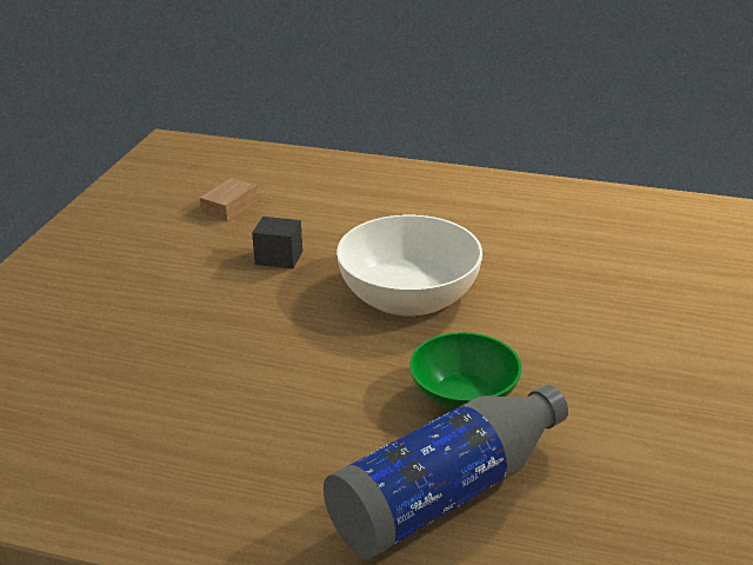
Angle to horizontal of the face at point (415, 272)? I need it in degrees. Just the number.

0

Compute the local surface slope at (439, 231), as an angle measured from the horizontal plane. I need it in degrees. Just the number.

77

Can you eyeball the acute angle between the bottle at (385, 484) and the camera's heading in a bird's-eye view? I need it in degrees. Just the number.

53

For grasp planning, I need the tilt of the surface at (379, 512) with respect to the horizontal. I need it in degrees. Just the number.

52

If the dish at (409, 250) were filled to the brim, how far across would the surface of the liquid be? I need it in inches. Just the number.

5.0

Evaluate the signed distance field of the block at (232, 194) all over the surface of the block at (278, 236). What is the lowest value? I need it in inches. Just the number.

2.7

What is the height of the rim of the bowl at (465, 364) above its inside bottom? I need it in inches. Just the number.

1.0

